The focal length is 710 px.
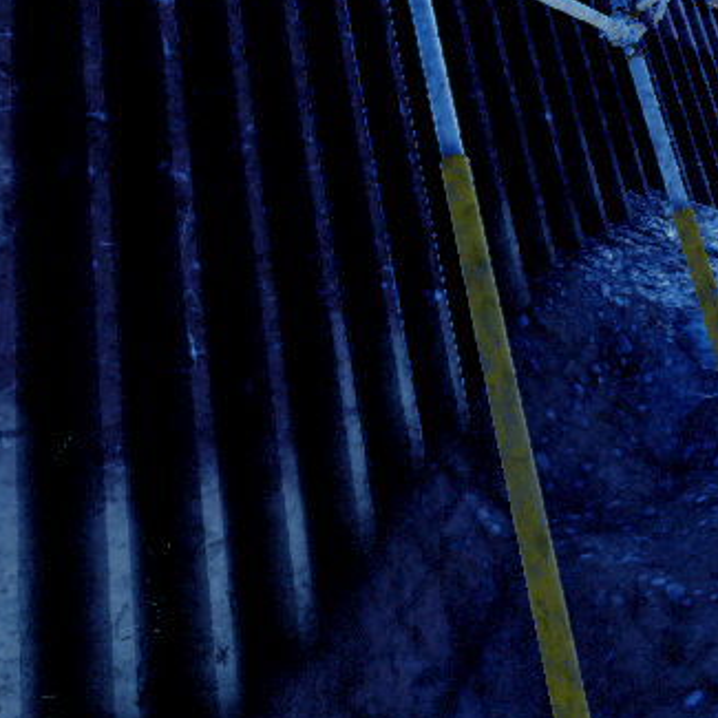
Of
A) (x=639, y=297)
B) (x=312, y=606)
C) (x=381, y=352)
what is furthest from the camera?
(x=639, y=297)

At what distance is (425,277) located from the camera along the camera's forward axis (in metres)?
5.33

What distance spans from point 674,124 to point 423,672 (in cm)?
777

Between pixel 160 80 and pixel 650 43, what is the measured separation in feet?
24.2

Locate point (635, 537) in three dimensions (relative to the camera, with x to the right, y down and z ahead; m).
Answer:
(1.50, 0.95, 3.91)

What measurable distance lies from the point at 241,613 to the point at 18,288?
6.79 feet

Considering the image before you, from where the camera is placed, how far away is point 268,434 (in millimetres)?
4230

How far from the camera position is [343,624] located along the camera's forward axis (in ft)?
13.4

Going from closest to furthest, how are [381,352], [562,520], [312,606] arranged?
[312,606] → [562,520] → [381,352]

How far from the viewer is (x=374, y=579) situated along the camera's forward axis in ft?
13.9

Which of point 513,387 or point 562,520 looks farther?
point 562,520

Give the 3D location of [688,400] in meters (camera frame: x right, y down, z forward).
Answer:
(2.22, 0.26, 4.78)

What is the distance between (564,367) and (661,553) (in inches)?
75.5

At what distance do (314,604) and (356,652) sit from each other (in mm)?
363

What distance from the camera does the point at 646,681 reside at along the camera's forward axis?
3005mm

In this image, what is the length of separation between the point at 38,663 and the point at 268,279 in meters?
2.33

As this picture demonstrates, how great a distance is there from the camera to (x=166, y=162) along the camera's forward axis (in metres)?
4.24

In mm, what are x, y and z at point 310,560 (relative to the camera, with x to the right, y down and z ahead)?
(-272, 1132, 4205)

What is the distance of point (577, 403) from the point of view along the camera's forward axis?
16.8ft

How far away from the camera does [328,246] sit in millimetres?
4796

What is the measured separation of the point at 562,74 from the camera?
727 centimetres

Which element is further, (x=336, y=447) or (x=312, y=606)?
(x=336, y=447)

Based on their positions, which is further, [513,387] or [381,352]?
[381,352]
